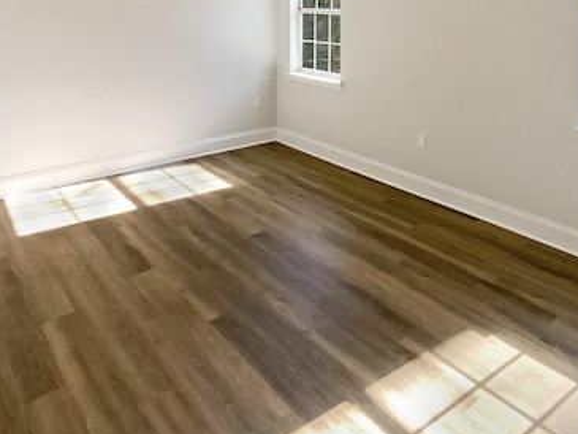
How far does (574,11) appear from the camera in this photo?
3.50m

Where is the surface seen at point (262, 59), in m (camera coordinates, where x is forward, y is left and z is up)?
(6.37, 0.27, 1.61)

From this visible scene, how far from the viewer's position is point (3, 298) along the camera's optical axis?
3321 mm

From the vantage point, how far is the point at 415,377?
249 cm

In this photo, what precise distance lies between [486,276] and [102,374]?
2.14 metres

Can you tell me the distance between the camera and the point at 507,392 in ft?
7.76

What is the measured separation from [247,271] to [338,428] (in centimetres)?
151

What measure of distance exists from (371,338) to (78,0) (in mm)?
3902

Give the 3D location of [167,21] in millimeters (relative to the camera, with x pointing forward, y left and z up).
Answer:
(5665, 1097, 1756)

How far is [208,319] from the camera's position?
3.02 metres

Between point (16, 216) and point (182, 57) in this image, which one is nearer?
point (16, 216)

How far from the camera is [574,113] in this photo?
3.59 metres

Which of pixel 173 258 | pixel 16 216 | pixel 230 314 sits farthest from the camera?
pixel 16 216

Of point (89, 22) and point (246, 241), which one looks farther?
point (89, 22)

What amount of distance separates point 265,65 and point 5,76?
2.53 meters

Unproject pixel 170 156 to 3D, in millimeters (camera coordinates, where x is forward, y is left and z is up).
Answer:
(5965, 1147, 580)

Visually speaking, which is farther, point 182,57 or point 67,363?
point 182,57

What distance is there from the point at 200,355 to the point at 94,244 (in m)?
1.65

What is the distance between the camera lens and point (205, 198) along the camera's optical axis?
4.88 m

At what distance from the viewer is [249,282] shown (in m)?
3.42

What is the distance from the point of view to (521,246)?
3822 millimetres

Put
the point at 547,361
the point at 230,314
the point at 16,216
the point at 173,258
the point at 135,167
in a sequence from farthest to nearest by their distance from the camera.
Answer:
the point at 135,167 > the point at 16,216 > the point at 173,258 > the point at 230,314 > the point at 547,361

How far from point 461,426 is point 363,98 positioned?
3.60m
